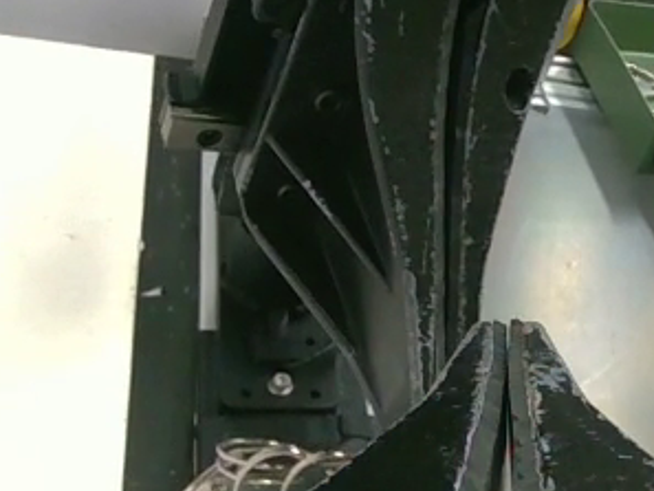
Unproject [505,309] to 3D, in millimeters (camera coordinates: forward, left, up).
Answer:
(684, -130, -46)

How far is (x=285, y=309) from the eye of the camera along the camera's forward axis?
24.37 inches

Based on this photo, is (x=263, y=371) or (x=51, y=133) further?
(x=51, y=133)

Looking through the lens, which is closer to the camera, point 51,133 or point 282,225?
point 282,225

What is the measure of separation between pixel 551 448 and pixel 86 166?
64.2 cm

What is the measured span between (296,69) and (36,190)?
1.623 ft

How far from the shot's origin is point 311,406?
23.07 inches

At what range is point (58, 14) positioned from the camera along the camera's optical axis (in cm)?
84.1

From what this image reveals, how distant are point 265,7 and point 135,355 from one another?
416 mm

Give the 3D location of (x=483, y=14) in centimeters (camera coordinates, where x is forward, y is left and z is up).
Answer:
(19.7, -3.3, 4.8)

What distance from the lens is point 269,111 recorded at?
0.226 m

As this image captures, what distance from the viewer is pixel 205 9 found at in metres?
0.847

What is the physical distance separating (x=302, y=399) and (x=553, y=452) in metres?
0.504

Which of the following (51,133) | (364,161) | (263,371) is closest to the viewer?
(364,161)

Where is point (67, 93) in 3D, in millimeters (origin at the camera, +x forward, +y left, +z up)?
(753, 185, 112)

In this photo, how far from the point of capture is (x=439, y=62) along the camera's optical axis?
7.72 inches

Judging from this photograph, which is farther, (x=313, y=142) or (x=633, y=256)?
(x=633, y=256)

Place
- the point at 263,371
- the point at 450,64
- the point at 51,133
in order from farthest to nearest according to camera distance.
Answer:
1. the point at 51,133
2. the point at 263,371
3. the point at 450,64

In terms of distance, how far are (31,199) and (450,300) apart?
514mm

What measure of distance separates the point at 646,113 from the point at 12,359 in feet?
1.810

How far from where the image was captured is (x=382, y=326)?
8.42 inches

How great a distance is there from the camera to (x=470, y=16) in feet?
0.650

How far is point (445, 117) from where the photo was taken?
20.2 cm
